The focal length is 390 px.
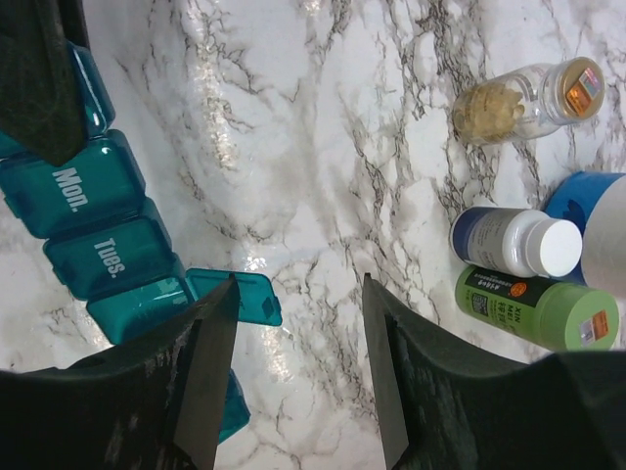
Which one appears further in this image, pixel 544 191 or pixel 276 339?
pixel 544 191

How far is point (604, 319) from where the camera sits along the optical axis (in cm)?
24.9

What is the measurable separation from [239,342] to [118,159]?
0.186m

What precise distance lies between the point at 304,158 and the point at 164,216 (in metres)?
0.106

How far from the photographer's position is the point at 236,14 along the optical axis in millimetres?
257

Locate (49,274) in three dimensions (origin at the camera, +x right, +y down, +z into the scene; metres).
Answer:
(-0.167, 0.024, 0.239)

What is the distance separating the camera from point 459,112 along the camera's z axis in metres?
0.310

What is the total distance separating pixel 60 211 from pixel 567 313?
10.87 inches

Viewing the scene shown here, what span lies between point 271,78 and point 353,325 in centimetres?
19.7

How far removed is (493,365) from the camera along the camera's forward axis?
0.066 meters

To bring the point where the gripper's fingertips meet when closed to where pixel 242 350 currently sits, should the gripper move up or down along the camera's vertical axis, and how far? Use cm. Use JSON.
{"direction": "down", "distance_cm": 6.4}

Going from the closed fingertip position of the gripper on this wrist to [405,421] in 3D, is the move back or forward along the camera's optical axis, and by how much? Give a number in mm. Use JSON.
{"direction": "back", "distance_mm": 67}

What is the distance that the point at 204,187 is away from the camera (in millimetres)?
263

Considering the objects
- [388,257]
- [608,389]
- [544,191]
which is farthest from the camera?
[544,191]

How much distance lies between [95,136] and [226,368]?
0.283 feet

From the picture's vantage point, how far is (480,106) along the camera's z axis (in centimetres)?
28.8

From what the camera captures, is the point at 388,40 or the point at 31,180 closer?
the point at 31,180

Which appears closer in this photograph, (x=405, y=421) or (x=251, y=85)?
(x=405, y=421)

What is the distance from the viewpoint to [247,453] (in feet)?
0.965

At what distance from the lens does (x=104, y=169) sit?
127 mm

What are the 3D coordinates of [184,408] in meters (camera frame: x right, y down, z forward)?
(-0.029, 0.038, 0.084)

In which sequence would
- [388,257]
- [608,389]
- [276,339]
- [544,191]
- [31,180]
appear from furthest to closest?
[544,191]
[388,257]
[276,339]
[31,180]
[608,389]

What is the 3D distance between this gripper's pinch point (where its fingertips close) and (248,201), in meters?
0.139

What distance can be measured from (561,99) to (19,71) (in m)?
0.271

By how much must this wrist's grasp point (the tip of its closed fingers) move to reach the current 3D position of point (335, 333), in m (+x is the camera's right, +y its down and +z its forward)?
(0.021, 0.057, 0.157)

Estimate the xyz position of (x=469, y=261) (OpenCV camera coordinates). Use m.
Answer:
(0.129, 0.021, 0.321)

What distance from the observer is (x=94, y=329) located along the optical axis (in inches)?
9.86
